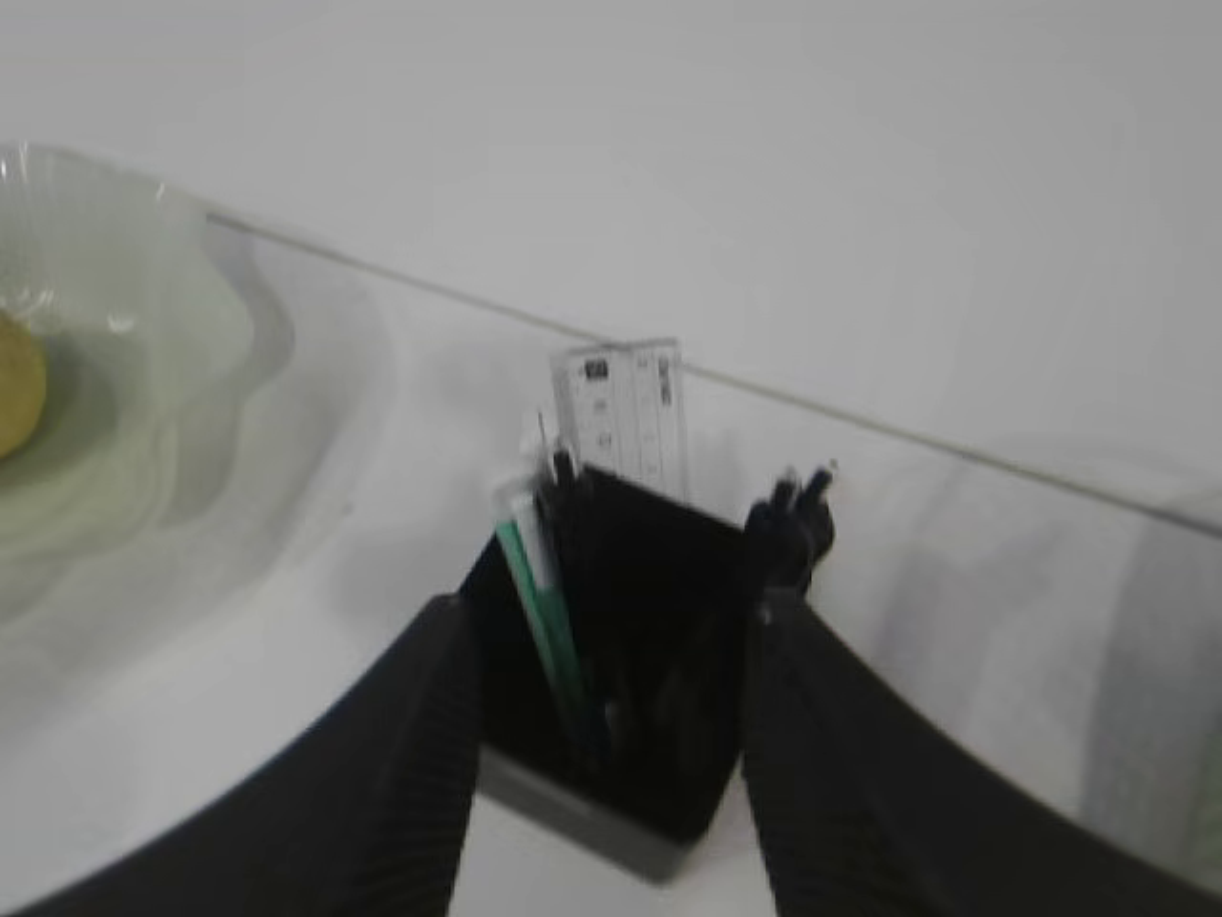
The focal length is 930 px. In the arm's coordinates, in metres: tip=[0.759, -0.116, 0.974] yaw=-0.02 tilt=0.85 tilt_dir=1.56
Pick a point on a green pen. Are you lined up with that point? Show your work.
Green pen: pixel (539, 612)
Spot straight below the gripper: (604, 741)
Gap right in the picture ~ -0.017 m
Gap up in the picture ~ 0.028 m
Picture right, in the arm's axes = (cos(yaw), sin(yaw)) = (cos(-0.02), sin(-0.02)) = (1.000, -0.020)
Picture up, in the arm's axes = (-sin(yaw), cos(yaw)) = (0.020, 1.000)
Move = gap right * picture right + gap up * picture up = -0.017 * (1.000, -0.020) + 0.028 * (0.020, 1.000) = (-0.016, 0.028) m
Target = tip + move = (0.759, -0.116) + (-0.016, 0.028) = (0.743, -0.088) m
Distance to move = sqrt((-0.016)**2 + 0.028**2) = 0.032 m
Lined up (within 0.02 m)? 0.032 >= 0.02, so no
